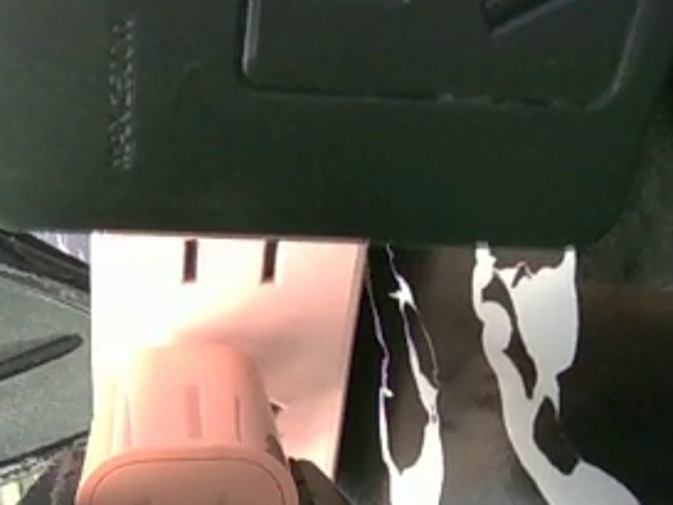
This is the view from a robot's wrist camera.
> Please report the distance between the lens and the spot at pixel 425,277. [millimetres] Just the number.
158
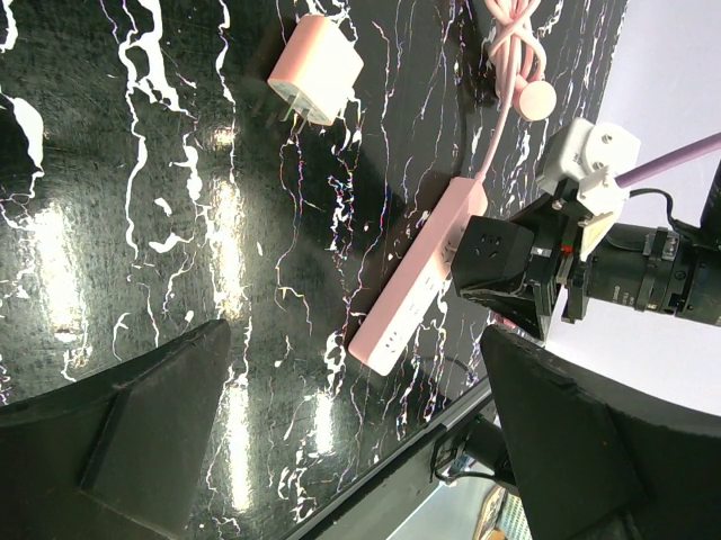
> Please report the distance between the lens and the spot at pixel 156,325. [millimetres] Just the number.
245
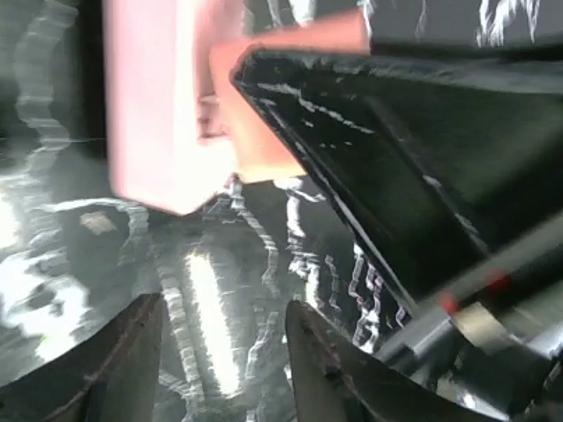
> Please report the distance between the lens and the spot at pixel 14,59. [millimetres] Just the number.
160
